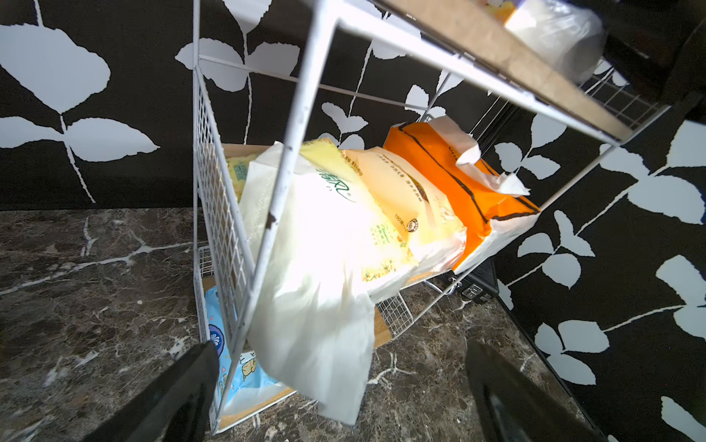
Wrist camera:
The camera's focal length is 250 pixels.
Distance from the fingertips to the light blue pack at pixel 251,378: 0.262 meters.
